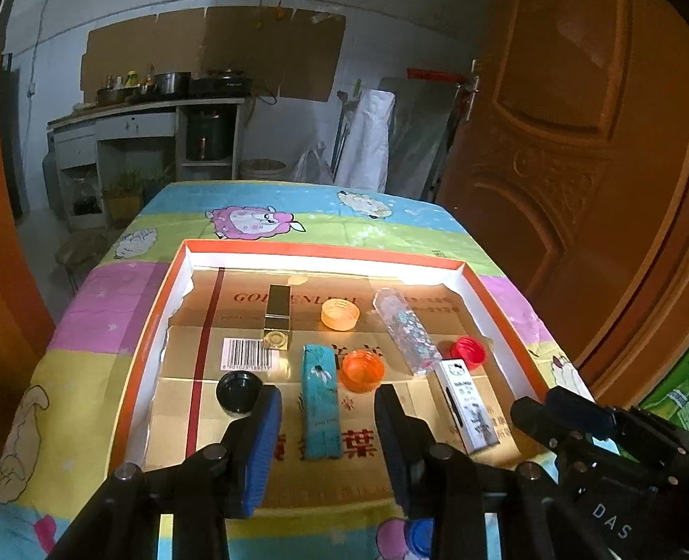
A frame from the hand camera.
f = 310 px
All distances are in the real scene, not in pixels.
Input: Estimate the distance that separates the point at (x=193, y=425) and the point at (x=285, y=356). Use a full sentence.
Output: The 3D distance between the point at (x=193, y=425) and the point at (x=285, y=356) comes to 8.1 centimeters.
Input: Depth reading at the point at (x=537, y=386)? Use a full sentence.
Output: Measured from the camera, the point at (x=537, y=386) is 20.6 centimeters away.
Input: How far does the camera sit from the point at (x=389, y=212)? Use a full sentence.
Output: From the viewpoint of this photo, the point at (x=389, y=212) is 50.1 centimeters away.
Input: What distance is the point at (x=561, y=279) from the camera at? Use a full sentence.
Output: Looking through the camera, the point at (x=561, y=279) is about 54.9 centimeters away.
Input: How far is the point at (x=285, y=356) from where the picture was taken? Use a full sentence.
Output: The z-distance from the camera to the point at (x=285, y=356) is 21.0 centimeters.
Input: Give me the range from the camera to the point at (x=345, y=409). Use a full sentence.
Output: Along the camera's viewing axis, the point at (x=345, y=409) is 18.8 centimeters out.
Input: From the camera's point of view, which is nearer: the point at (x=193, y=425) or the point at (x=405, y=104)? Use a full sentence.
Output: Looking at the point at (x=193, y=425) and the point at (x=405, y=104), what sits nearer the lens is the point at (x=193, y=425).
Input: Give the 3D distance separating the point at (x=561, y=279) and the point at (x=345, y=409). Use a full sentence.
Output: Between the point at (x=561, y=279) and the point at (x=345, y=409), the distance is 60.3 centimeters.
